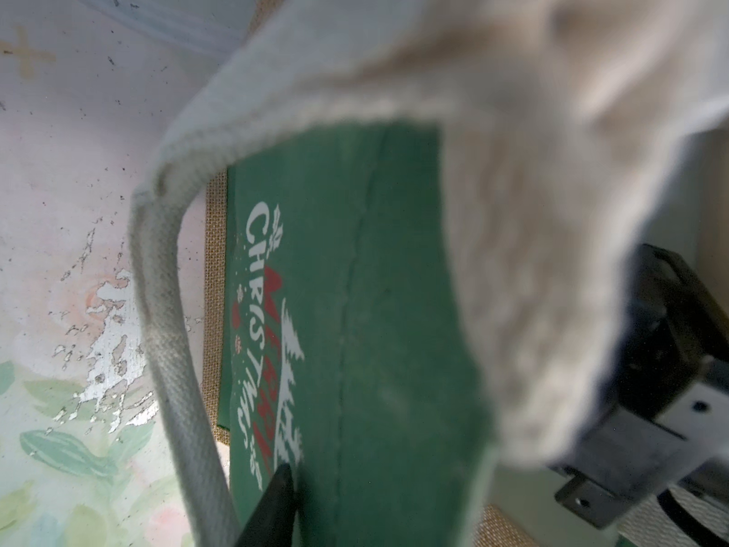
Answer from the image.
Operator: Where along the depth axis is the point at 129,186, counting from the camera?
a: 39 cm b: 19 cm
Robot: b
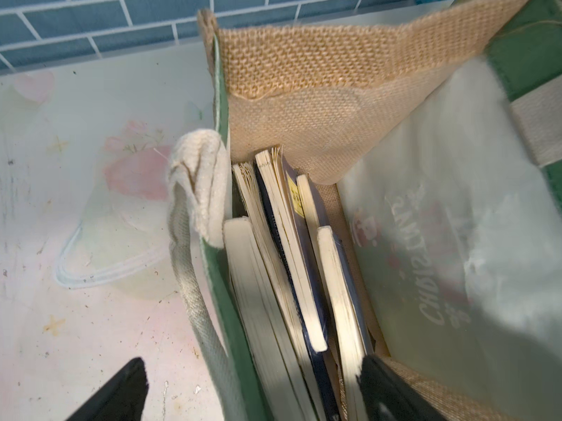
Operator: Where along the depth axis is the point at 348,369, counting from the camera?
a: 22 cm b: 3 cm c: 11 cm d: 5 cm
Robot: c
